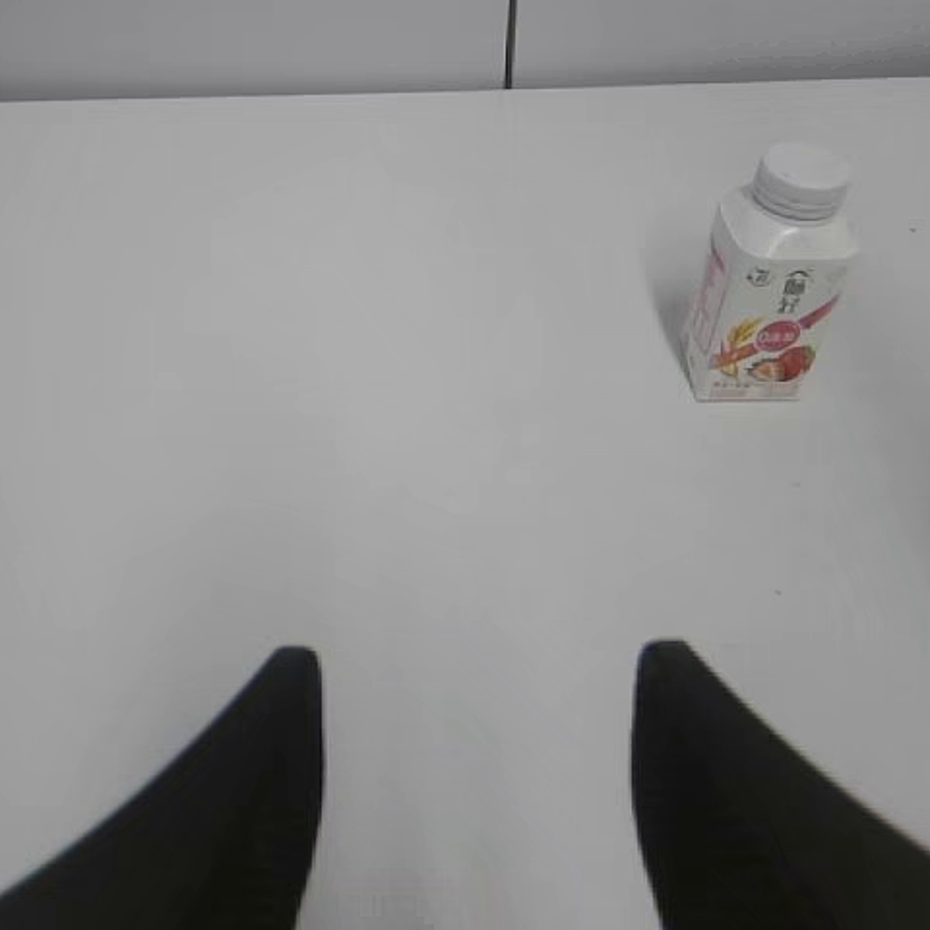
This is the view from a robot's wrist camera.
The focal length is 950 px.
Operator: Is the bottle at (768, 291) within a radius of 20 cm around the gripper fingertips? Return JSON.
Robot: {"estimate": false}
